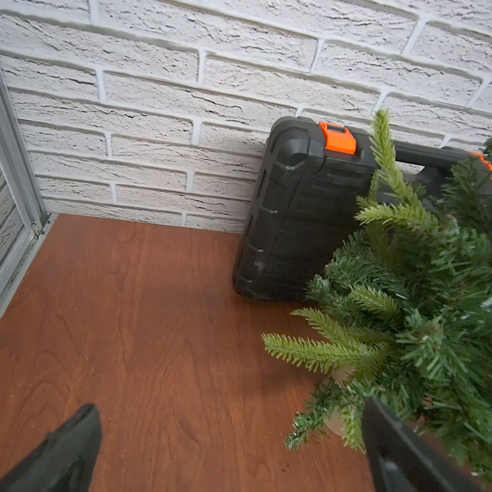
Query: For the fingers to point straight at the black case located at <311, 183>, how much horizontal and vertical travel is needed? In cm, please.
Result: 9.2 centimetres right; 1.1 centimetres up.
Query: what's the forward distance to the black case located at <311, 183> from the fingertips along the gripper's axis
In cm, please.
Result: About 26.0 centimetres.
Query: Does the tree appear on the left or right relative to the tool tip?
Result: Right.
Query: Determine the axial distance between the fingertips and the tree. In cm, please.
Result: About 11.5 centimetres.
